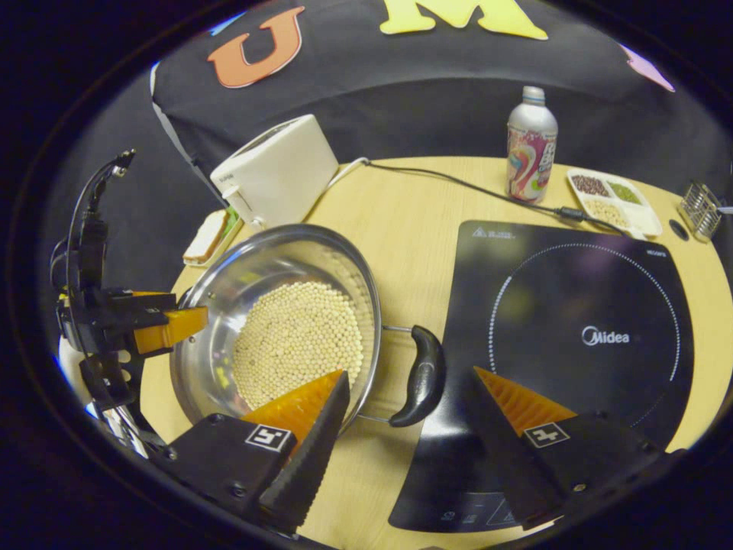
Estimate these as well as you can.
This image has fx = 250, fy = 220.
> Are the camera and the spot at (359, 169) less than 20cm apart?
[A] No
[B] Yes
[A] No
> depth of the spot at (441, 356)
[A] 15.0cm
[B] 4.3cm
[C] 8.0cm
[A] 15.0cm
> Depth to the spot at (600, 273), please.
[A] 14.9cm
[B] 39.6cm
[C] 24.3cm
[A] 14.9cm
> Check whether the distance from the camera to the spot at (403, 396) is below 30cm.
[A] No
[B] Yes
[B] Yes
